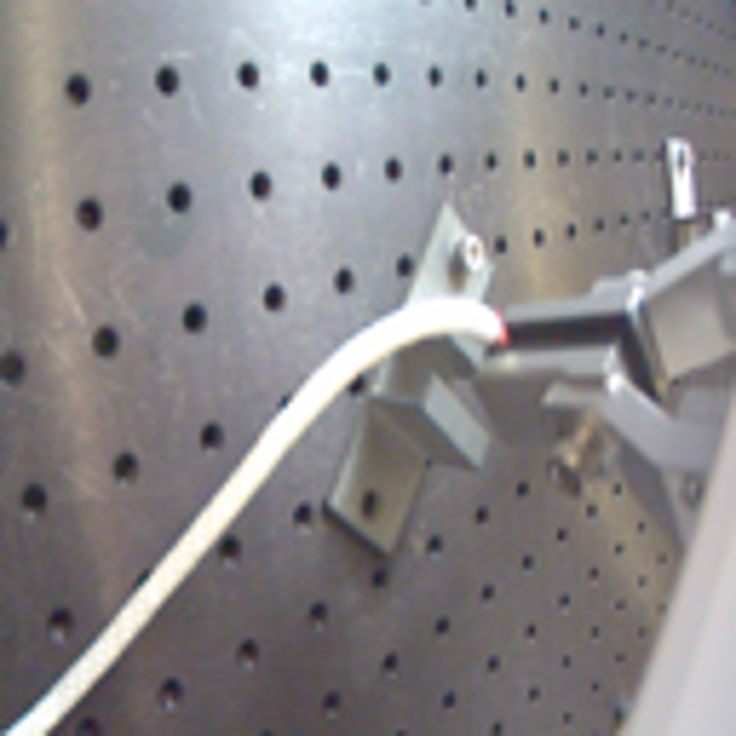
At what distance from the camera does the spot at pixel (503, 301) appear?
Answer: 22.8cm.
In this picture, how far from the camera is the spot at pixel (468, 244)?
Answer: 20.4cm.
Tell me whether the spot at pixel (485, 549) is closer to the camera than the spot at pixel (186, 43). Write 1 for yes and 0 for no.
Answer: 0
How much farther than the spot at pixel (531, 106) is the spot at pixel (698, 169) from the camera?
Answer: 11.1cm.
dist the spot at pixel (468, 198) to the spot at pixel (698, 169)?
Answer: 22.9cm.
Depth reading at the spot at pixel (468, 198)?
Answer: 21.5cm.
